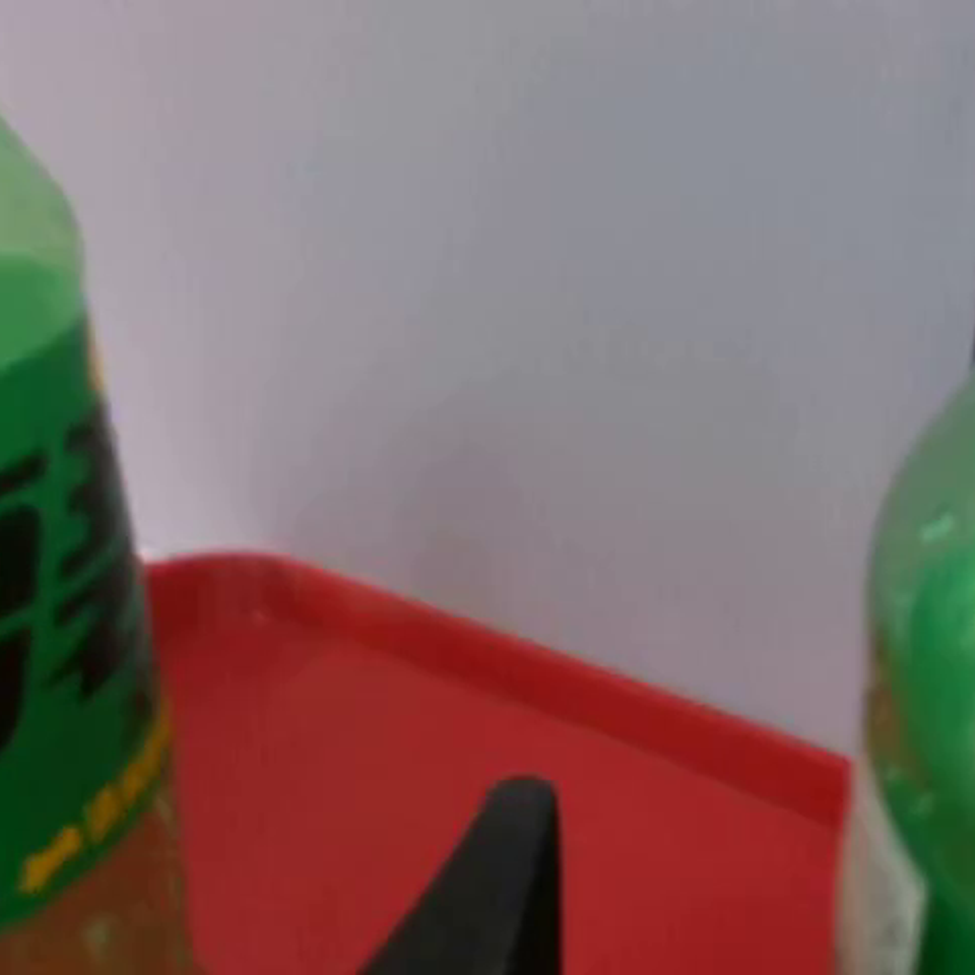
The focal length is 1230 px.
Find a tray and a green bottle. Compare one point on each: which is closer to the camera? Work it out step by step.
Tray: at (352, 720), depth: about 32.0 cm
Green bottle: at (72, 843), depth: about 13.8 cm
Compare the depths: 13.8 < 32.0
Closer: green bottle
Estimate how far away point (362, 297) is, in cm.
29.9
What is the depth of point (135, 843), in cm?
15.2
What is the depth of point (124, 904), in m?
0.154
